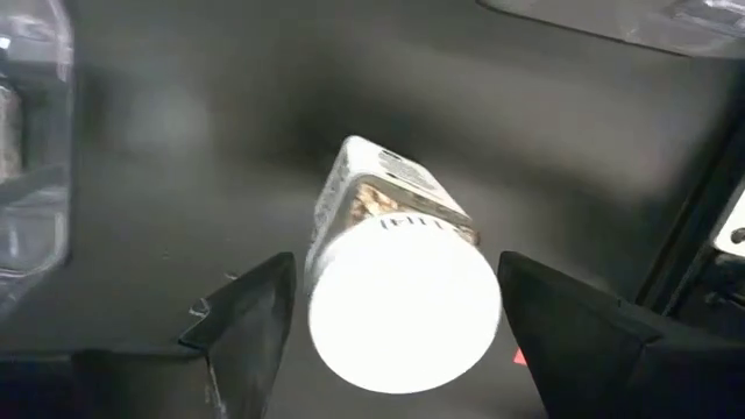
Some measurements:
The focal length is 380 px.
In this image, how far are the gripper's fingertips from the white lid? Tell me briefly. approx 1.9 cm
